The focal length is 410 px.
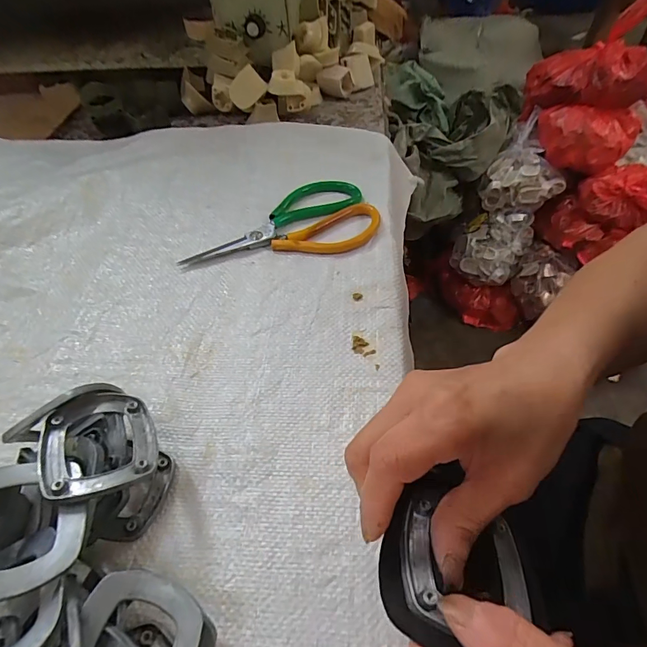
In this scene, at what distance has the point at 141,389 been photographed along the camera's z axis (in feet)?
1.00

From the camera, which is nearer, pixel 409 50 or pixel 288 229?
pixel 288 229

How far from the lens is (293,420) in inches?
11.21

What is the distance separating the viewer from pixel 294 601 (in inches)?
8.60

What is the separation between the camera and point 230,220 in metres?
0.43

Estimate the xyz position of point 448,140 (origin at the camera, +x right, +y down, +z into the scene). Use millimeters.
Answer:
(320, -467, 1052)

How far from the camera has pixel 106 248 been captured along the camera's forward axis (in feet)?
1.34

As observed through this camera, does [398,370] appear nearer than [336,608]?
No

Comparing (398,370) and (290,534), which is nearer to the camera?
(290,534)

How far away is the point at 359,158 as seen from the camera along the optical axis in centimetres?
49.1

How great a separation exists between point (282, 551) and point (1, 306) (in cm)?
32.9

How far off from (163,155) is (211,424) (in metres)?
0.36

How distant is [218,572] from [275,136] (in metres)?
0.45

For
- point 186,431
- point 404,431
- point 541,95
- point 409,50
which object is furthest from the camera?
point 409,50

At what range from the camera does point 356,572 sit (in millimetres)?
225

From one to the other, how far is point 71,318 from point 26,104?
475 millimetres

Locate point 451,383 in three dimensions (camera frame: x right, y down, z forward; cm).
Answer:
(5.6, 2.6, 17.9)

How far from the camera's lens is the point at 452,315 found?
1.23m

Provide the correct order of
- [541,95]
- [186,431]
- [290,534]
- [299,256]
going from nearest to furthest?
[290,534], [186,431], [299,256], [541,95]

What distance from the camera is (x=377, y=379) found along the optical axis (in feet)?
0.99

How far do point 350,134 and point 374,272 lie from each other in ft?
0.78

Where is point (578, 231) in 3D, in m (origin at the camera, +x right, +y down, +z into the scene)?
(0.628, -0.226, 1.011)

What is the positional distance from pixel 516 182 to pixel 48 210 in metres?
1.01
